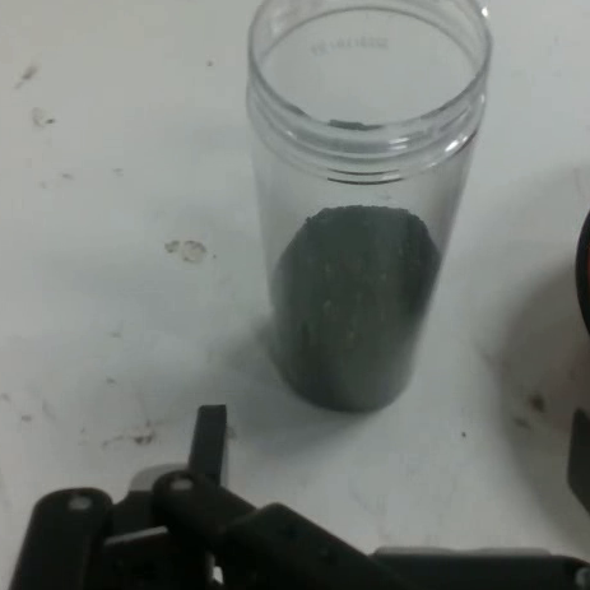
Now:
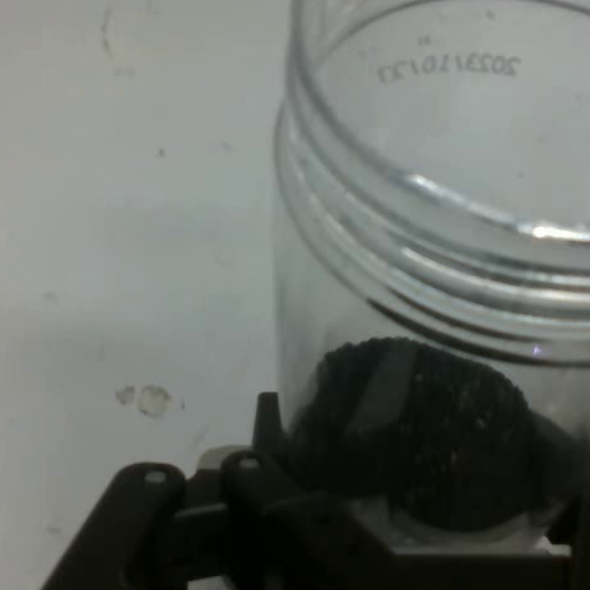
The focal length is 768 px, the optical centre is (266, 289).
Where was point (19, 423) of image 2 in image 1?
[94, 261]
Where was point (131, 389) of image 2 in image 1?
[177, 242]
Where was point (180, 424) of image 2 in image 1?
[212, 269]
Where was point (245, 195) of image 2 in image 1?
hidden
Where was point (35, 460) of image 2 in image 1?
[105, 287]
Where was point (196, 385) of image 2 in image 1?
[226, 242]
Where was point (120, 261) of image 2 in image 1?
[172, 148]
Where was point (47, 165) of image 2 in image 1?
[117, 69]
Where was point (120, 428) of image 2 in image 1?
[168, 269]
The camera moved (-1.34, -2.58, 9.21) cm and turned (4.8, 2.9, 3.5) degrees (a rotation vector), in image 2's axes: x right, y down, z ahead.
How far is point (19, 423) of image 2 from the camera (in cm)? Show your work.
Match in image 1: (94, 261)
Lens distortion: small
Corrected for the turn = (94, 261) rotated by (-4.8, -2.9, -3.5) degrees = (53, 337)
Shift in y = 337 − 423 = -86 px
Pixels from centre = 337 − 289 = 48 px
Depth = (focal length × move down − pixels from centre × move ahead) / shift = (768 × (-2.58) − 48 × 9.21) / (-86) = (-1981.44 − 442.08) / (-86) = -2423.52 / (-86) = 28.2 cm
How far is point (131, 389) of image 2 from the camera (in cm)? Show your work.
Match in image 1: (177, 242)
Lens distortion: small
Corrected for the turn = (177, 242) rotated by (-4.8, -2.9, -3.5) degrees = (137, 313)
Shift in y = 313 − 389 = -76 px
Pixels from centre = 313 − 289 = 24 px
Depth = (focal length × move down − pixels from centre × move ahead) / shift = (768 × (-2.58) − 24 × 9.21) / (-76) = (-1981.44 − 221.04) / (-76) = -2202.48 / (-76) = 29.0 cm
